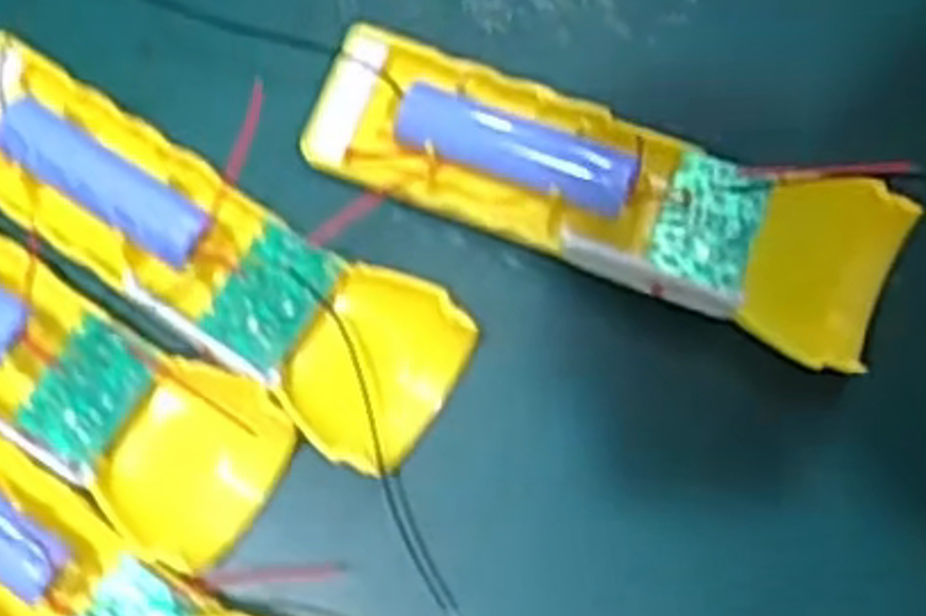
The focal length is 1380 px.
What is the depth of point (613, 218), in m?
0.37
